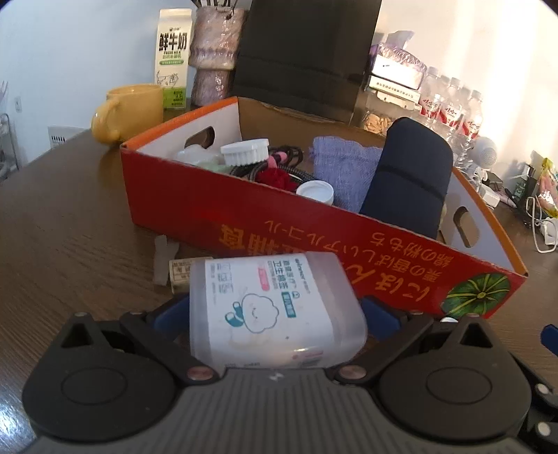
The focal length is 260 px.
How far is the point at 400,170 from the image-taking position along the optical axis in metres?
0.193

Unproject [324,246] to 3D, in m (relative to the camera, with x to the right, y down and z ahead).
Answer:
(0.029, 0.008, 0.159)

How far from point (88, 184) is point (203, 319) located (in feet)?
0.800

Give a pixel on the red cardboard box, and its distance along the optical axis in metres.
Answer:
(314, 230), 0.153 metres

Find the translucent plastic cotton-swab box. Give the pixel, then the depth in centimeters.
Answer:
[274, 307], 11.7 centimeters

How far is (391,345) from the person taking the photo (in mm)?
70

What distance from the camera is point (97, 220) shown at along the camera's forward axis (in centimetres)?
19.8

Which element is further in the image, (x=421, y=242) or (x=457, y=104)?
(x=457, y=104)

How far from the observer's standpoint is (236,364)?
0.315 feet

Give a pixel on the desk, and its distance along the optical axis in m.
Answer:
(70, 223), 0.187 m

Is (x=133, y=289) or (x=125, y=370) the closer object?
(x=125, y=370)

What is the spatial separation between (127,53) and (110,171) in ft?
2.033

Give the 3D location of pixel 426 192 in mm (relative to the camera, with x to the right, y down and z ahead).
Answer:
(122, -33, 188)

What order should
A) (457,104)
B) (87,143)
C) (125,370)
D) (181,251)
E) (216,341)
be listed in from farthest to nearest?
1. (457,104)
2. (87,143)
3. (181,251)
4. (216,341)
5. (125,370)

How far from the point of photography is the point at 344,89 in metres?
0.440

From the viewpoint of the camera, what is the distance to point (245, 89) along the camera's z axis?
0.486m

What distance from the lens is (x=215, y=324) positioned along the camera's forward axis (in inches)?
4.16

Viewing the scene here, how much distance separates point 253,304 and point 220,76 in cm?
53.9

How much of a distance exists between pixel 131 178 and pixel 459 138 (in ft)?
2.136

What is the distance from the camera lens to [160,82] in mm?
438
